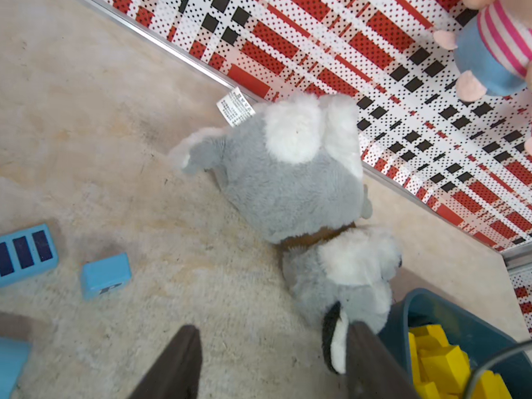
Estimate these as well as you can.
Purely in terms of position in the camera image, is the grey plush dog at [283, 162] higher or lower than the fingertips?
higher
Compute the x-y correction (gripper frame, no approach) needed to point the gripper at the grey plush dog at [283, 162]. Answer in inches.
right 0.4 in, down 1.6 in
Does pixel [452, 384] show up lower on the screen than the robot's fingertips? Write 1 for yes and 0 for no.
1
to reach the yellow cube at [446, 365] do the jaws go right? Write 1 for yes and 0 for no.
1
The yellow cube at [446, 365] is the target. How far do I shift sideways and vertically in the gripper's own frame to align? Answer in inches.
right 6.6 in, down 8.4 in
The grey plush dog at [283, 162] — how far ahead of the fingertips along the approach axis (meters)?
approx. 0.188 m
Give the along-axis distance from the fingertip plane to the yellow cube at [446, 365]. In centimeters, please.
approx. 12.5 cm
